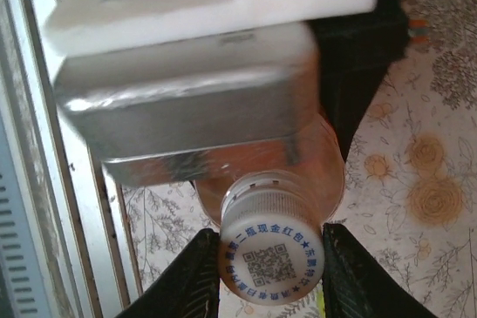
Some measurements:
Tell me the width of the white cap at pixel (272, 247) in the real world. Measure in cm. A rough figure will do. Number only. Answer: 3
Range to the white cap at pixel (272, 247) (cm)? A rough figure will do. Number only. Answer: 9
